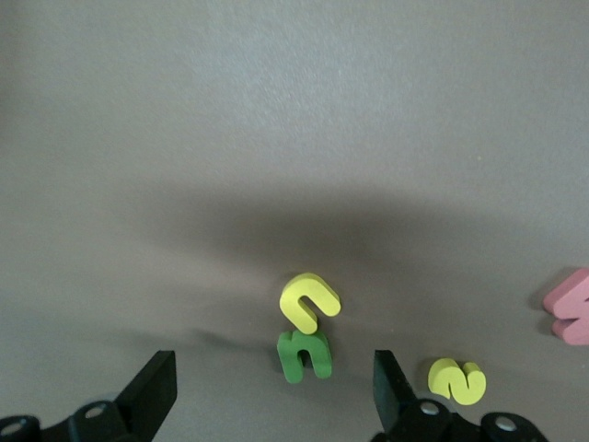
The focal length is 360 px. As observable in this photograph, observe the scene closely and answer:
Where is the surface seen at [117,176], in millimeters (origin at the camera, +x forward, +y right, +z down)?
(161, -82, -22)

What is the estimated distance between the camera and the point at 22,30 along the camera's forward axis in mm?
150

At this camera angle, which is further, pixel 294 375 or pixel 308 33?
pixel 294 375

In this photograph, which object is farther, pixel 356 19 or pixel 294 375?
pixel 294 375

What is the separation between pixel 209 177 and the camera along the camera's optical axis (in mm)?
159

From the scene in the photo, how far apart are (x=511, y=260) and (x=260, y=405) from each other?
140 mm

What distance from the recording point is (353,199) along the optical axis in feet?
0.516

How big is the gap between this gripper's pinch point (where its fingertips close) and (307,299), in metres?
0.031

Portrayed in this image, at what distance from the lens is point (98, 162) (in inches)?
6.30

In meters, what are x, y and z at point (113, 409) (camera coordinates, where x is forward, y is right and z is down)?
(0.107, -0.056, 0.056)

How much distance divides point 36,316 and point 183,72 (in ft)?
0.465

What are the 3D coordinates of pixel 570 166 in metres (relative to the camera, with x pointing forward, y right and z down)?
(0.149, 0.115, -0.025)

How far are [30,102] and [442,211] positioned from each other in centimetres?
18.7

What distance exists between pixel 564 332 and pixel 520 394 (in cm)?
3.9

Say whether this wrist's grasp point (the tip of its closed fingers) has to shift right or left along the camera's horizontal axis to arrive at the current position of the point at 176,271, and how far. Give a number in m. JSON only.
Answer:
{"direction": "left", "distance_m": 0.047}

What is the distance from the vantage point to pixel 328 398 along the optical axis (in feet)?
0.588

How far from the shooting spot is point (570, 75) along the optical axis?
0.464ft

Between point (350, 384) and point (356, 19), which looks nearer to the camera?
point (356, 19)

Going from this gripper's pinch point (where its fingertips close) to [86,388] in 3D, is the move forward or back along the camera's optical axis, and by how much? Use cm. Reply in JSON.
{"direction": "forward", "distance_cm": 2.2}

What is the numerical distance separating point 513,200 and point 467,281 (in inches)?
1.60

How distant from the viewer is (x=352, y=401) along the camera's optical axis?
0.179m

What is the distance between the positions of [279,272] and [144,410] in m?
0.075

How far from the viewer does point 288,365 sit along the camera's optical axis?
0.556 ft

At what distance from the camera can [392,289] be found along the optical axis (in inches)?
6.50

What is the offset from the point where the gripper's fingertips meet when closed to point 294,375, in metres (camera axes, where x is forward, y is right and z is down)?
(0.006, 0.009, 0.010)
